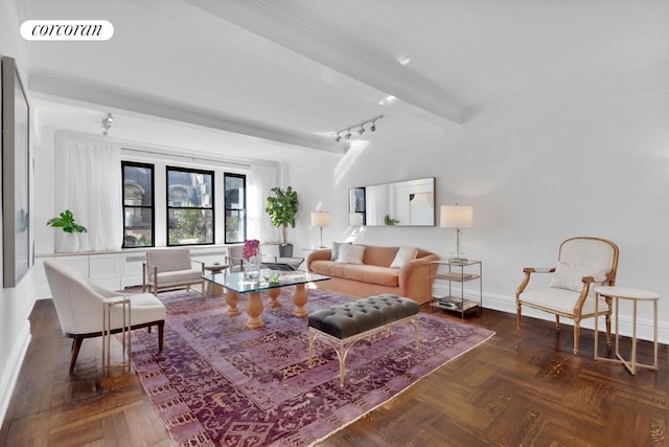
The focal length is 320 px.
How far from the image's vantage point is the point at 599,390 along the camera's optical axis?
7.48 feet

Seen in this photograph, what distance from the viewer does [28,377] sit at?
2494 mm

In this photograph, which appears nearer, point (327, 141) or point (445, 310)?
point (445, 310)

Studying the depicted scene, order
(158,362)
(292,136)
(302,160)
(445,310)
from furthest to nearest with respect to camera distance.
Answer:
1. (302,160)
2. (292,136)
3. (445,310)
4. (158,362)

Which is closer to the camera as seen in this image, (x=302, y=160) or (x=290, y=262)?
(x=290, y=262)

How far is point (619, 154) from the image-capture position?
11.2 ft

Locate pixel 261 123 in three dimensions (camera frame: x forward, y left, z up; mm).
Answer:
(5020, 1151, 1590)

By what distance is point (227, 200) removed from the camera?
25.1ft

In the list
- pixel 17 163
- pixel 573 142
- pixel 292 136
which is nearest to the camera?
pixel 17 163

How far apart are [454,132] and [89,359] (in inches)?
201

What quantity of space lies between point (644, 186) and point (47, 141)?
815 cm

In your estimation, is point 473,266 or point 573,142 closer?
point 573,142

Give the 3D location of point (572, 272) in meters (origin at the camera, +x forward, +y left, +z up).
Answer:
(3.31, -2.48, -0.51)

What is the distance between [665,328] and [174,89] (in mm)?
5809

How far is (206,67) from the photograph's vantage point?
3.20 metres

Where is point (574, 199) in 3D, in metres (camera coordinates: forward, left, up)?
(3.70, -2.80, 0.28)

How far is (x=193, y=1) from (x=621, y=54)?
3841 millimetres

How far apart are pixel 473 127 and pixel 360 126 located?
1695 millimetres

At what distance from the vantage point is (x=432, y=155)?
16.5 ft

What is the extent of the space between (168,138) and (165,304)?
3016 mm

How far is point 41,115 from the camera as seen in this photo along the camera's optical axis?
4566 mm

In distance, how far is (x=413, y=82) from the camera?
11.8 feet

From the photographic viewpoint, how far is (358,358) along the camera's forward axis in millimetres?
2803
